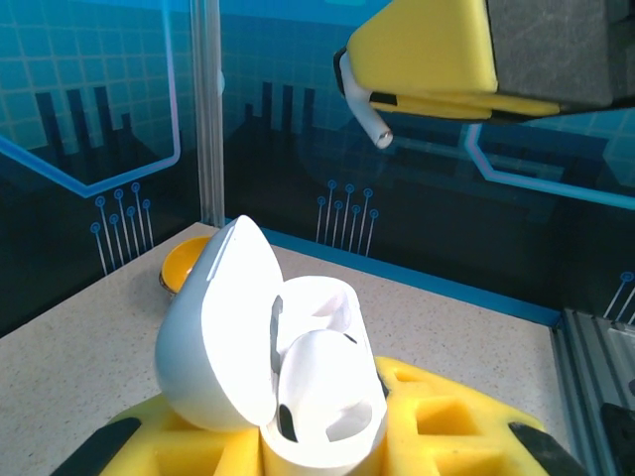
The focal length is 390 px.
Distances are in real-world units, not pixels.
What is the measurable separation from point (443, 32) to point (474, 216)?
0.63 m

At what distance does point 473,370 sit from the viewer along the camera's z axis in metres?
0.53

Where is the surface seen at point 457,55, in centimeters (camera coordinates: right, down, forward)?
(3.6, -4.6, 9.7)

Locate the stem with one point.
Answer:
(367,109)

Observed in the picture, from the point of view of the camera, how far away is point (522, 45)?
9.5 cm

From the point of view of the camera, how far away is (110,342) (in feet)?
1.71

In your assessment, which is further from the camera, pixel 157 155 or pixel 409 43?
pixel 157 155

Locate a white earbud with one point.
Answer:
[328,373]

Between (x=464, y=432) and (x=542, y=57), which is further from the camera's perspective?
(x=542, y=57)

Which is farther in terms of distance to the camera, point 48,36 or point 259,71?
point 259,71

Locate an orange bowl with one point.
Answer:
(184,264)

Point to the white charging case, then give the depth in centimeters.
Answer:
(218, 342), 5.3 centimeters

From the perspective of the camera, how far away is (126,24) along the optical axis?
577 mm

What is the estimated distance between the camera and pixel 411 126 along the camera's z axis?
0.65 meters

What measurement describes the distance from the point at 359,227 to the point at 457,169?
8.54 inches

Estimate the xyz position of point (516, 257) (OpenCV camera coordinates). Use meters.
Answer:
(0.349, 0.035, 0.674)

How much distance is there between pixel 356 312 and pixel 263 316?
26 millimetres

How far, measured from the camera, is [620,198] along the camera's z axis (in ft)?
1.89

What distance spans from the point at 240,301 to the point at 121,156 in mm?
657

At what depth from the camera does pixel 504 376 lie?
1.727 ft

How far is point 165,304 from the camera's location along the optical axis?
0.60m
